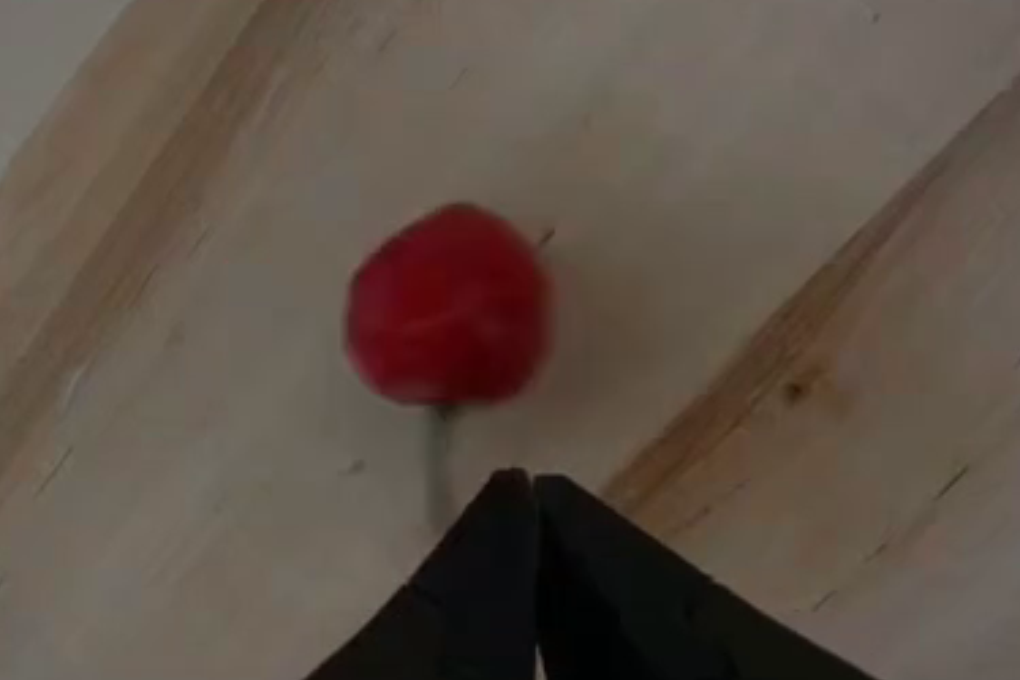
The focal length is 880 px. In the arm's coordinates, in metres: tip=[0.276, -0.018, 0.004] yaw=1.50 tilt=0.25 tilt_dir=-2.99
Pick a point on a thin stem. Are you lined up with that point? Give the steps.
Thin stem: at (442, 458)
Spot straight below the gripper: (530, 493)
Offset right in the picture ≈ -0.012 m
Offset up in the picture ≈ 0.005 m
Picture right, in the arm's axes = (cos(yaw), sin(yaw)) = (cos(1.50), sin(1.50)) = (0.071, 0.997)
Picture up, in the arm's axes = (-sin(yaw), cos(yaw)) = (-0.997, 0.071)
Move = offset right · picture right + offset up · picture up = -0.012 · (0.071, 0.997) + 0.005 · (-0.997, 0.071) = (-0.006, -0.012) m
New position = tip + move = (0.276, -0.018) + (-0.006, -0.012) = (0.270, -0.030) m
Distance to move = √((-0.006)² + (-0.012)²) = 0.013 m
Lined up (within 0.02 m)? 0.013 < 0.02, so yes
